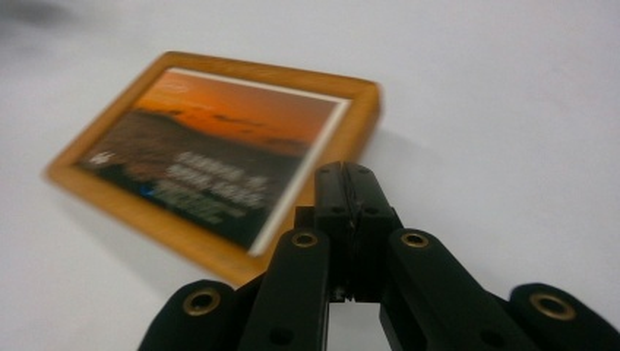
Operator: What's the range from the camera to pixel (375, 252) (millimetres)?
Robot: Close to 78 mm.
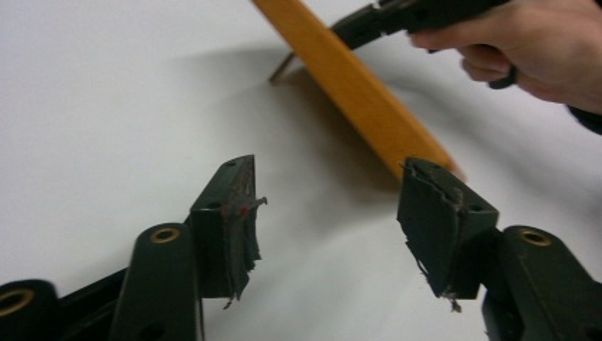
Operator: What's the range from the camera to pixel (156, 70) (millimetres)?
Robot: Close to 233 mm.
